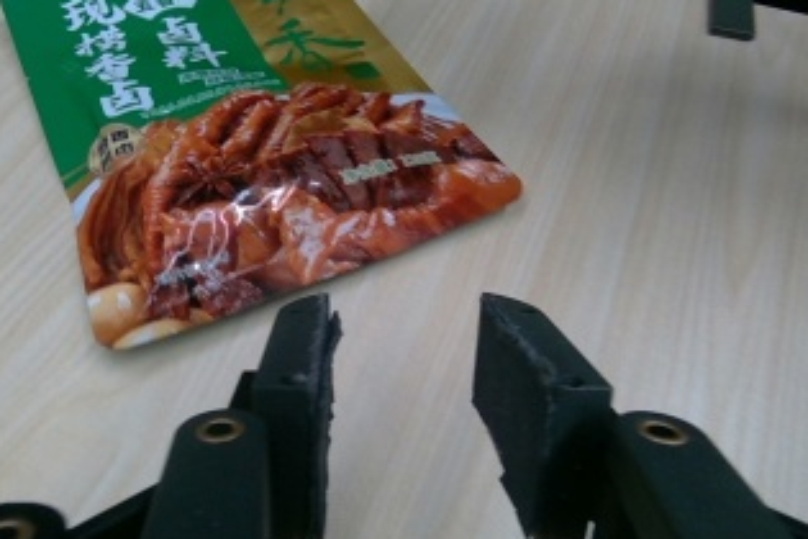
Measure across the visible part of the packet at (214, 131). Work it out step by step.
Physical size ≈ 15.8 cm
Edge pixels: (60, 174), (416, 75)
Size in the image = √((416 − 60)² + (174 − 75)²) = 370 px
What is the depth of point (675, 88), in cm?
25.5
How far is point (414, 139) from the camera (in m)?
0.229
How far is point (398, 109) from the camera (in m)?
0.239
